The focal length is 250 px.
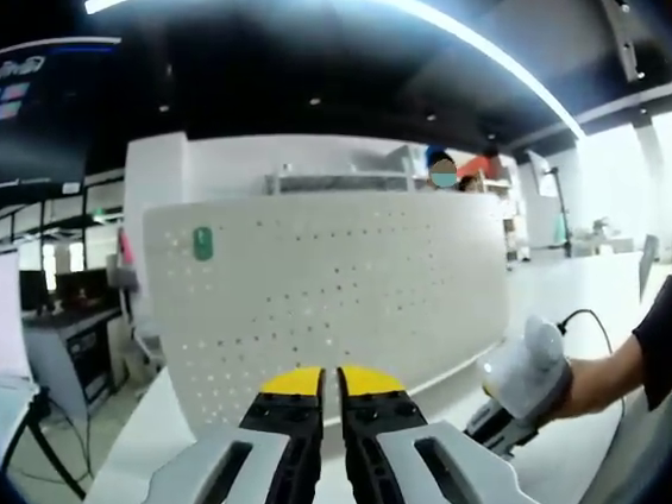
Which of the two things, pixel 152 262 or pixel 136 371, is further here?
pixel 136 371

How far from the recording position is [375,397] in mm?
79

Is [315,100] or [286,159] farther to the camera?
[286,159]

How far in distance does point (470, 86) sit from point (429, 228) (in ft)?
9.94

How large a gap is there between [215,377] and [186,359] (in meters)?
0.05

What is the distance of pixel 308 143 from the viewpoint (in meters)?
2.87

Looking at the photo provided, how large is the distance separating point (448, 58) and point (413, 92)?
0.62 meters

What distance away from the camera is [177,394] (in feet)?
0.89

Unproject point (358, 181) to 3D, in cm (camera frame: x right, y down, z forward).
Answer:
(25.0, -77.1, 268.6)

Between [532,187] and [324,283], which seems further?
[532,187]

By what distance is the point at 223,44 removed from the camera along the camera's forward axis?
138.8 cm

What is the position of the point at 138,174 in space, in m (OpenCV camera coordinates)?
(-2.145, -0.845, 2.039)

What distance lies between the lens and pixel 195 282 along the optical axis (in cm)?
29.4

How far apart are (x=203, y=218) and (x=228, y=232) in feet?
0.13

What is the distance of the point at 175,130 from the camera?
2165 millimetres

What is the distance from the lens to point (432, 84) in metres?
2.24

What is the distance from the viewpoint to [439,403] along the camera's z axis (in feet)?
1.17

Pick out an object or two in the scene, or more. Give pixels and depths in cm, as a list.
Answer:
- white perforated mounting plate [336, 296]: 36.3 cm
